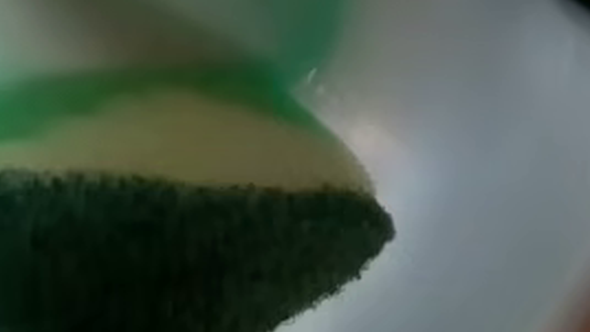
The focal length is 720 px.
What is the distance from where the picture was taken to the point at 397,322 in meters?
0.151

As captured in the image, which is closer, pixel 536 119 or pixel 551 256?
pixel 536 119

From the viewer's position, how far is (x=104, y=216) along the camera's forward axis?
6.5cm

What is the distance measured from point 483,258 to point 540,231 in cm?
1.6

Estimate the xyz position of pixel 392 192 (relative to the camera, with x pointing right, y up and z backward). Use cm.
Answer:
(1.6, -0.4, -12.9)

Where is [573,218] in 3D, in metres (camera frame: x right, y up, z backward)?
(0.058, -0.011, -0.171)

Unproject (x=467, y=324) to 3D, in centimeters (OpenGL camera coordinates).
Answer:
(3.6, -3.4, -16.8)

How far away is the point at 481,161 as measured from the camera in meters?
0.139

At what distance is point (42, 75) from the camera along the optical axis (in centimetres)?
8.1

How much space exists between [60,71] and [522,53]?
80 mm

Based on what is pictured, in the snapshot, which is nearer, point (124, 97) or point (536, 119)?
point (124, 97)

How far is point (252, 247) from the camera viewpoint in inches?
2.88

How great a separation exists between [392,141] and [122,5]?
0.180 ft

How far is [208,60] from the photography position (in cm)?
9.6

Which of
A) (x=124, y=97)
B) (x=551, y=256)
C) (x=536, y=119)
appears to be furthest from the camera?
(x=551, y=256)

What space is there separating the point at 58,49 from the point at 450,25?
61 mm

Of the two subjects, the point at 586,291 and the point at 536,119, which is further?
the point at 586,291

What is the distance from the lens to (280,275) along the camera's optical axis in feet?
0.251

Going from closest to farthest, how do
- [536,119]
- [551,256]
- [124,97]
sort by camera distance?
[124,97]
[536,119]
[551,256]

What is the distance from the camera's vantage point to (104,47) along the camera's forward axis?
8.5cm

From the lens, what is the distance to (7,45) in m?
0.077

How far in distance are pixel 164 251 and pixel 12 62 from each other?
30 mm

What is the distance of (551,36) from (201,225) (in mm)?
85
